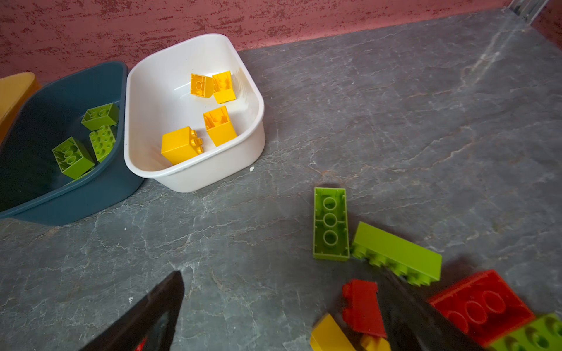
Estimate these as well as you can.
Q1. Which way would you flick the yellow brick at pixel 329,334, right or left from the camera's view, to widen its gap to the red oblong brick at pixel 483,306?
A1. left

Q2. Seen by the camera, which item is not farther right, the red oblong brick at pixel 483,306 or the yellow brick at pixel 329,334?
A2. the yellow brick

